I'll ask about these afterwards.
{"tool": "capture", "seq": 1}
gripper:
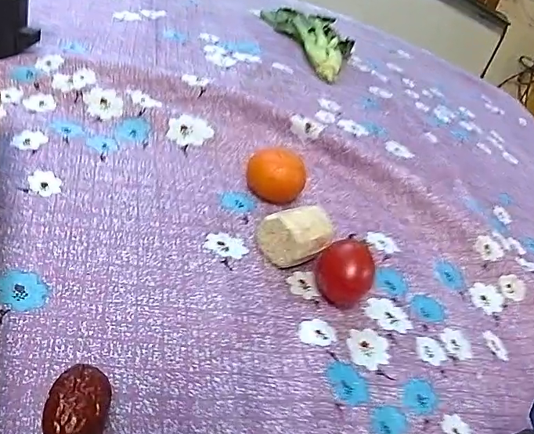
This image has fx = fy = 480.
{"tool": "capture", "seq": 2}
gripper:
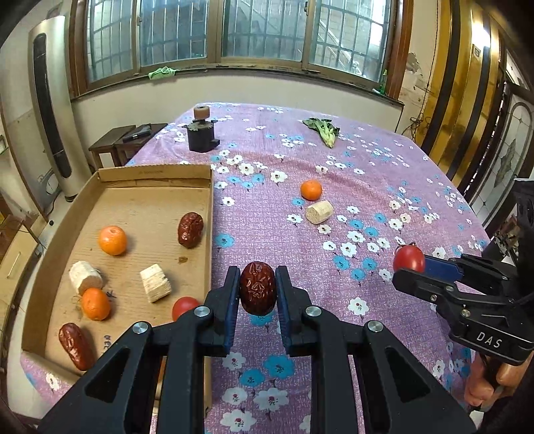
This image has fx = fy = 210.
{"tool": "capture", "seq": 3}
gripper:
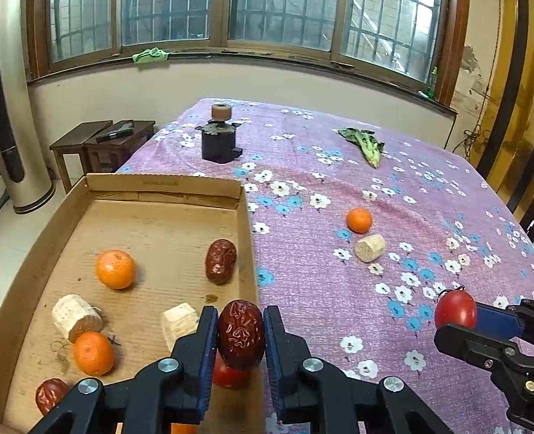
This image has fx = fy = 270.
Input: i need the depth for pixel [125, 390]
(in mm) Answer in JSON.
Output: {"value_mm": 61}
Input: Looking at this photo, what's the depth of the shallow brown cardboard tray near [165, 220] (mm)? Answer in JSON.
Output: {"value_mm": 289}
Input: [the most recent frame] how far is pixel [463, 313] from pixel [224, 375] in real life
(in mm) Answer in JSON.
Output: {"value_mm": 154}
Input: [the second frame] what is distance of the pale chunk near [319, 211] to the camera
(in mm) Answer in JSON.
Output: {"value_mm": 261}
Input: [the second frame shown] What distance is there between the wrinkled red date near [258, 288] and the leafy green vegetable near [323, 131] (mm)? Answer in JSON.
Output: {"value_mm": 513}
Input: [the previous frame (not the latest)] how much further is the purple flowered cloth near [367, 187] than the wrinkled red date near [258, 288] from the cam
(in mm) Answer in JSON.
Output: {"value_mm": 213}
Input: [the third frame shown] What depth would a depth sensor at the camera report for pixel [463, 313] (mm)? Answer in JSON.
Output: {"value_mm": 115}
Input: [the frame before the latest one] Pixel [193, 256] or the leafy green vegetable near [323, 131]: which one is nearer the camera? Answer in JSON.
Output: {"value": "pixel [193, 256]"}
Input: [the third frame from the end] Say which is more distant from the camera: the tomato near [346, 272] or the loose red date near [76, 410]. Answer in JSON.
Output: {"value": "tomato"}
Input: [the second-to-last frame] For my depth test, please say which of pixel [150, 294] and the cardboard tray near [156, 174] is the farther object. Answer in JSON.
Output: {"value": "cardboard tray near [156, 174]"}
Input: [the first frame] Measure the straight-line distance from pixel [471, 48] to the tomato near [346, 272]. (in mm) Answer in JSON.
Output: {"value_mm": 1474}
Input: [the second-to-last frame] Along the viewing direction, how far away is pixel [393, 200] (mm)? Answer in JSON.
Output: {"value_mm": 295}
